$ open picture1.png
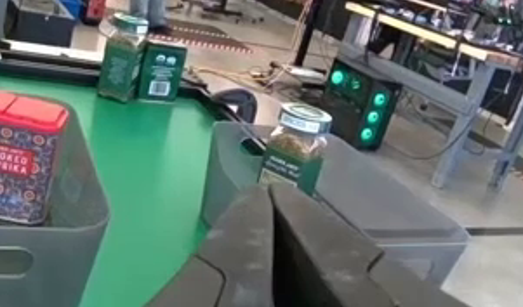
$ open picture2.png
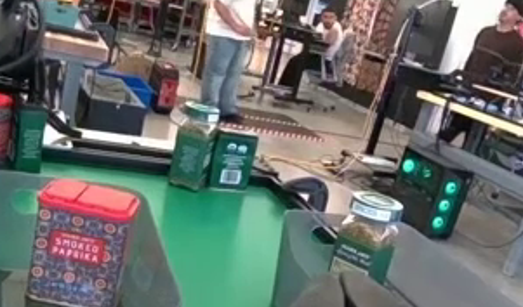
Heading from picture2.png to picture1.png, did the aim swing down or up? down
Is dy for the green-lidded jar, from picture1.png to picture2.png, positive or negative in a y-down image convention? positive
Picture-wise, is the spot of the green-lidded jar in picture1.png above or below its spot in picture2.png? above
